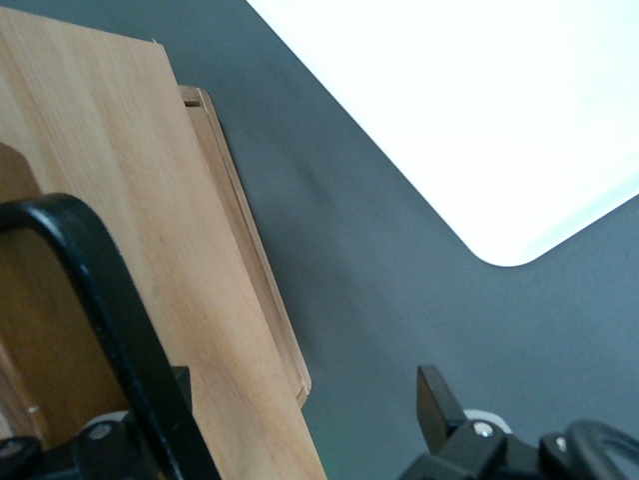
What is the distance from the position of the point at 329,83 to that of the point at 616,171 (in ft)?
0.750

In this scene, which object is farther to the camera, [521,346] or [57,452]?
[521,346]

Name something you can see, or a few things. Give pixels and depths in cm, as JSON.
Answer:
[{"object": "black bar", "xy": [109, 330], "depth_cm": 9.7}]

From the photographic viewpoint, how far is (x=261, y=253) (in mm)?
401

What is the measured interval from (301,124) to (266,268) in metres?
0.151

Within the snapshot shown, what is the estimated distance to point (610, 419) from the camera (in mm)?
336

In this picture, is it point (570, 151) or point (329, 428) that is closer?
point (570, 151)

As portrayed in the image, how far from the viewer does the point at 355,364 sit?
16.26 inches

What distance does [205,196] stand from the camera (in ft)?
0.666

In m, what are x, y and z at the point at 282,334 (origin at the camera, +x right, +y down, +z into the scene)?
(-0.045, 0.100, 0.408)

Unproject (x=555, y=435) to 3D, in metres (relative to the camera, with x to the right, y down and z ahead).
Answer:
(0.056, 0.047, 0.093)

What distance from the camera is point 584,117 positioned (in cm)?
27.2

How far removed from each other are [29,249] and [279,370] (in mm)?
139

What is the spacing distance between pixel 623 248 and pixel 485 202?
10.6 cm

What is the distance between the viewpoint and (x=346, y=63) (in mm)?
316

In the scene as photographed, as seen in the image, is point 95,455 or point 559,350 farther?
point 559,350

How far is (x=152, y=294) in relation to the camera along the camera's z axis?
158 millimetres

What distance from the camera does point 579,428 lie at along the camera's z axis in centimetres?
9.2
